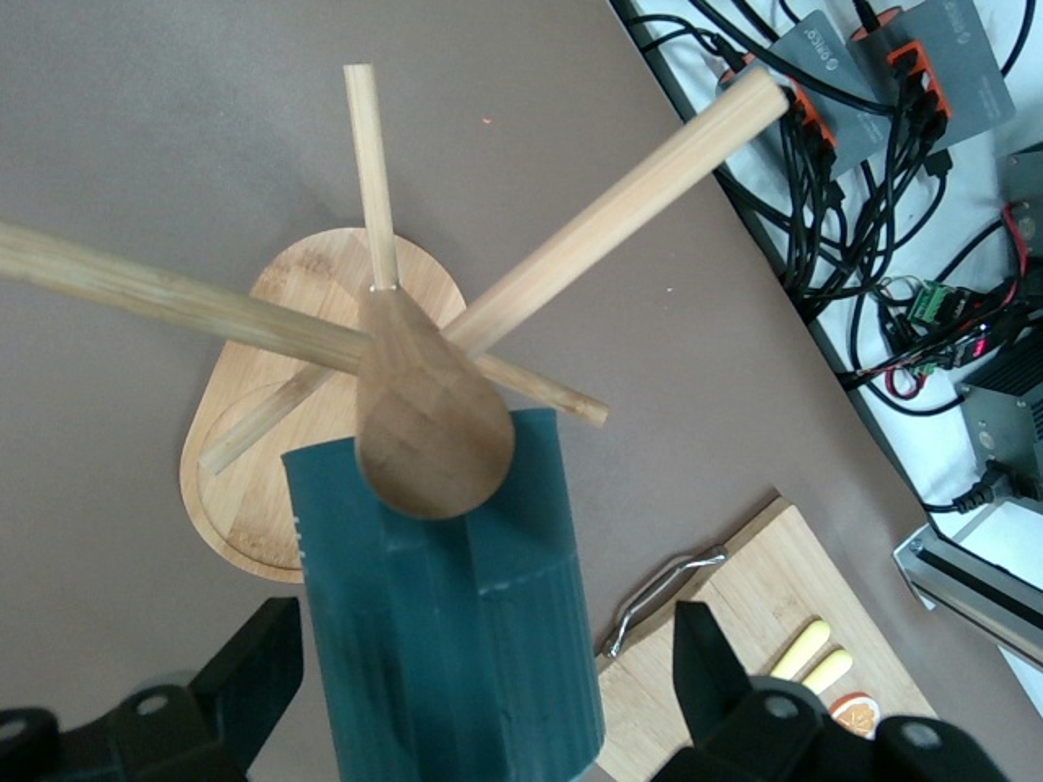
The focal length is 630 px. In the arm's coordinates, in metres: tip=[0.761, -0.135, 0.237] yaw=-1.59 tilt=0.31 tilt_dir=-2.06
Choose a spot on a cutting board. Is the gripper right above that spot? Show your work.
Cutting board: at (779, 582)
Going straight down, the gripper lands at: (486, 636)
Gap right in the image ≈ 0.270 m
Gap up in the image ≈ -0.150 m, after correcting for the viewing angle (in raw pixels, the point is above the landing spot)
Image right, in the arm's axes = (cos(yaw), sin(yaw)) = (cos(-1.59), sin(-1.59)) = (-0.019, -1.000)
Image up, in the arm's axes = (-sin(yaw), cos(yaw)) = (1.000, -0.019)
Move = gap right × image right + gap up × image up = 0.270 × (-0.019, -1.000) + (-0.150) × (1.000, -0.019) = (-0.155, -0.267) m
Target = tip + move = (0.761, -0.135) + (-0.155, -0.267) = (0.606, -0.402) m
Length of the move = √((-0.155)² + (-0.267)²) = 0.309 m
Lined up (within 0.02 m)? 0.309 ≥ 0.02, so no
